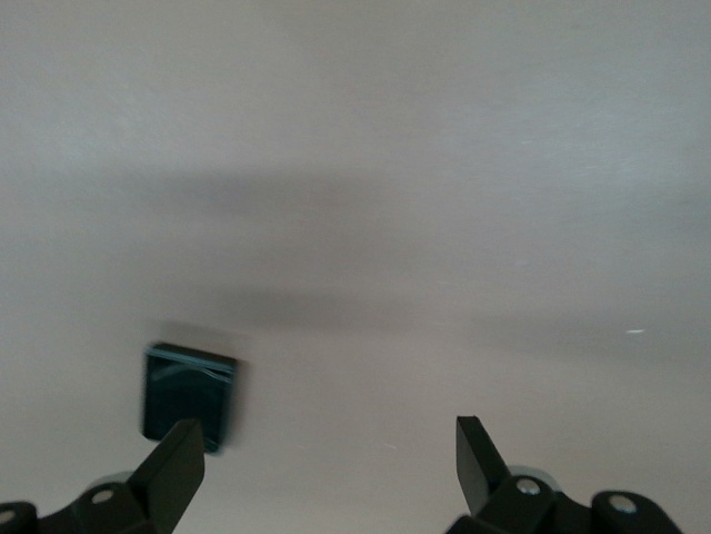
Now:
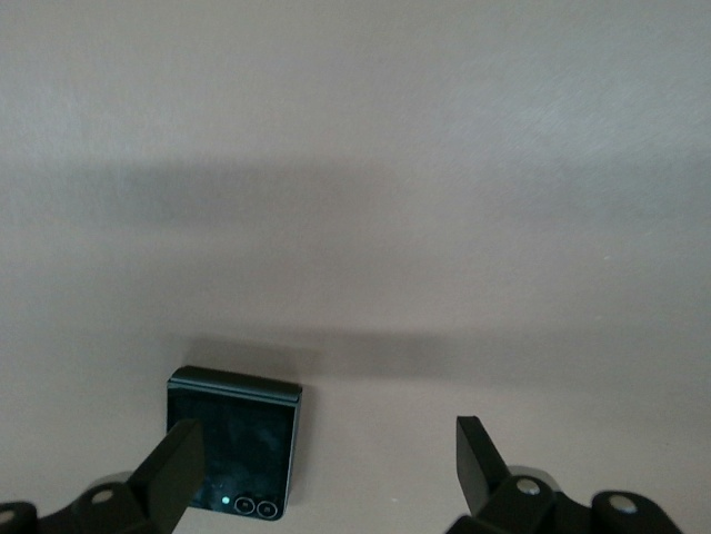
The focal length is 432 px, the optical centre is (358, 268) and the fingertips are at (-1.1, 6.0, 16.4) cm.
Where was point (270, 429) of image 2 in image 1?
[213, 388]
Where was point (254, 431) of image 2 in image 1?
[203, 388]
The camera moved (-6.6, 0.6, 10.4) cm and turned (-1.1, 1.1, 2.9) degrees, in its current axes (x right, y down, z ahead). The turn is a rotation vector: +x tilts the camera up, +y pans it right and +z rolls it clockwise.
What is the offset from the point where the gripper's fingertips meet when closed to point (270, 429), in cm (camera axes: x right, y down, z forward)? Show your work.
Match in image 1: (213, 388)
Lens distortion: small
With the camera's turn undone = (213, 388) rotated by (1.1, -1.1, -2.9) degrees = (211, 387)
Shift in x = 211 − 270 = -59 px
Pixels from centre = 211 − 358 = -147 px
Depth = (focal length × move right − pixels from centre × move ahead) ÷ shift = (432 × (-6.6) − (-147) × 10.4) ÷ (-59) = (-2851.2 − (-1528.8)) ÷ (-59) = -1322.4 ÷ (-59) = 22.4 cm
Right of the camera = (x − centre x) × depth ÷ focal length = (270 − 358) × 22.4 ÷ 432 = -4.6 cm
Down from the camera = (y − centre y) × depth ÷ focal length = (429 − 268) × 22.4 ÷ 432 = 8.3 cm
From the fingertips = (right, down, depth) − fingertips = (-4.6, 8.3, 22.4) − (-1.1, 6.0, 16.4) = (-3.5, 2.3, 6.0) cm
Would the fingertips close on that exact spot? no
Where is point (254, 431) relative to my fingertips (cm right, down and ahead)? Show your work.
Match in image 1: (203, 388)
Lens distortion: small
With the camera's turn undone = (203, 388) rotated by (1.1, -1.1, -2.9) degrees = (201, 388)
Shift in x = 201 − 254 = -53 px
Pixels from centre = 201 − 358 = -157 px
Depth = (focal length × move right − pixels from centre × move ahead) ÷ shift = (432 × (-6.6) − (-157) × 10.4) ÷ (-53) = (-2851.2 − (-1632.8)) ÷ (-53) = -1218.4 ÷ (-53) = 23.0 cm
Right of the camera = (x − centre x) × depth ÷ focal length = (254 − 358) × 23.0 ÷ 432 = -5.5 cm
Down from the camera = (y − centre y) × depth ÷ focal length = (431 − 268) × 23.0 ÷ 432 = 8.7 cm
From the fingertips = (right, down, depth) − fingertips = (-5.5, 8.7, 23.0) − (-1.1, 6.0, 16.4) = (-4.4, 2.7, 6.6) cm
Would the fingertips close on that exact spot? no
